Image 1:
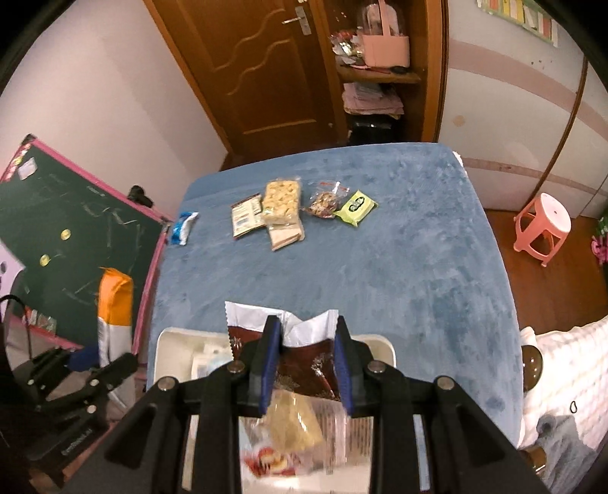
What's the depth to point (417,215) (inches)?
about 14.4 inches

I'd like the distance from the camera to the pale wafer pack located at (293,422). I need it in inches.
about 8.0 inches

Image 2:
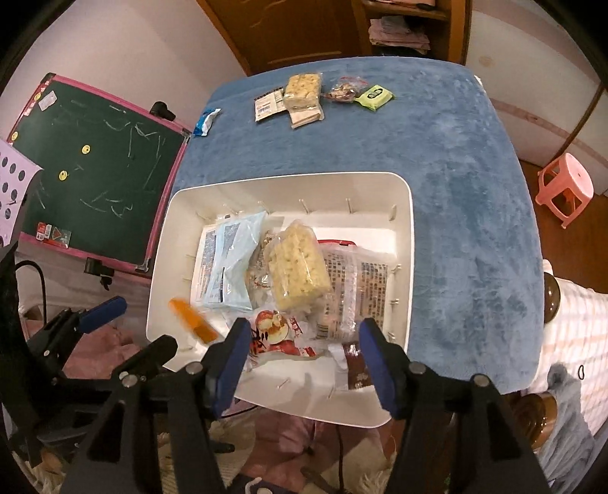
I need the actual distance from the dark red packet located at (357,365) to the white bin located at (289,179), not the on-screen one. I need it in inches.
about 8.6 inches

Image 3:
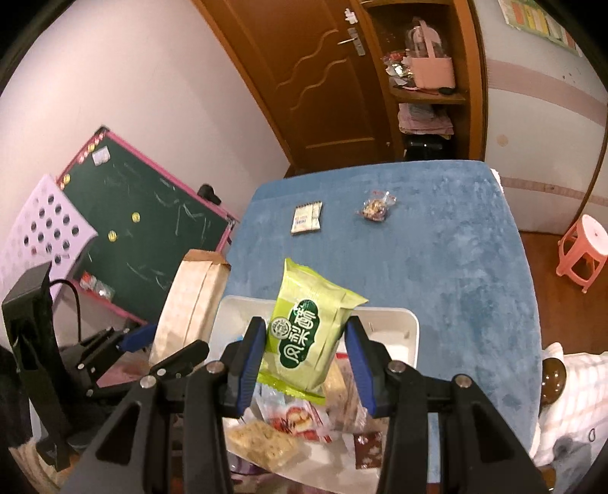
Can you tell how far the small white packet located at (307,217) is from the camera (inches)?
about 20.4 inches

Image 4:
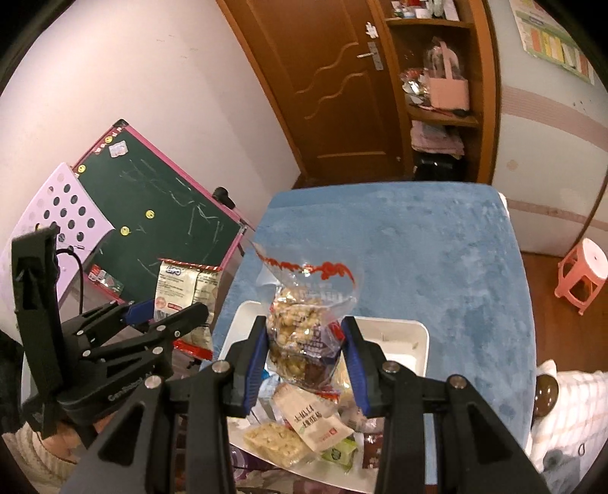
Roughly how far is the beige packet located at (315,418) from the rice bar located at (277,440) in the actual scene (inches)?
about 2.6 inches

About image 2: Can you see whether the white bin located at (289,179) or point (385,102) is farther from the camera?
point (385,102)

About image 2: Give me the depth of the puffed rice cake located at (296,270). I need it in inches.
about 8.6 inches

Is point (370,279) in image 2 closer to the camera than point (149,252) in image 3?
yes

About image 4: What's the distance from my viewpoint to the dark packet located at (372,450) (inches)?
about 9.3 inches

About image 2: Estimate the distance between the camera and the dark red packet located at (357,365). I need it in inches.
about 9.0 inches

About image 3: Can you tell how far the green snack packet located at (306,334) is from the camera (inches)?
about 4.6 inches

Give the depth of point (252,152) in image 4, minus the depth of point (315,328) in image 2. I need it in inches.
43.2 inches

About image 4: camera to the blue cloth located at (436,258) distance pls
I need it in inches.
about 16.2 inches

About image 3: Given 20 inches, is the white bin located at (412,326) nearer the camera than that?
yes

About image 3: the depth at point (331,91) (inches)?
about 46.8 inches

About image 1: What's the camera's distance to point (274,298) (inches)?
about 14.2 inches

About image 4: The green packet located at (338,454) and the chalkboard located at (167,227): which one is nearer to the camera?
the green packet

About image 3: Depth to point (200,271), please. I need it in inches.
about 7.7 inches

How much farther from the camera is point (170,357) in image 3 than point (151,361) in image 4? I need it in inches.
1.5 inches

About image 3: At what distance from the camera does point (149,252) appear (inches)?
about 25.3 inches

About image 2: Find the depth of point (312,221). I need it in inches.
about 12.3 inches

